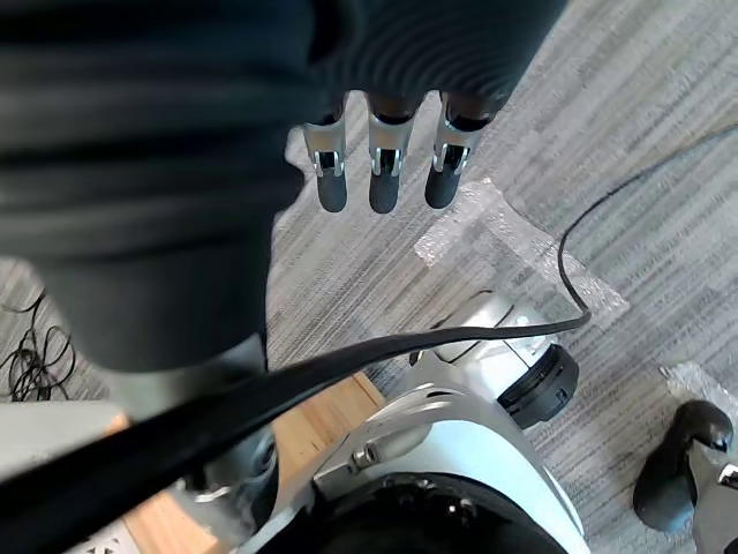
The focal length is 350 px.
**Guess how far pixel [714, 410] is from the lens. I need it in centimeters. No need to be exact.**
Pixel [714, 410] sits about 48 cm away.

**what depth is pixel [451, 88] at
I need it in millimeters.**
Maybe 74 mm.

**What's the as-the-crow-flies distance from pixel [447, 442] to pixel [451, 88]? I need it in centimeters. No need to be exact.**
Best guess: 13 cm.

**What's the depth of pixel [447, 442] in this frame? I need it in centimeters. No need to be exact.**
15 cm or so.

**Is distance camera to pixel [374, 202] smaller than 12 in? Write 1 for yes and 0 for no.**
1

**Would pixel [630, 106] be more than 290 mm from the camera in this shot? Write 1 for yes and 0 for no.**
1

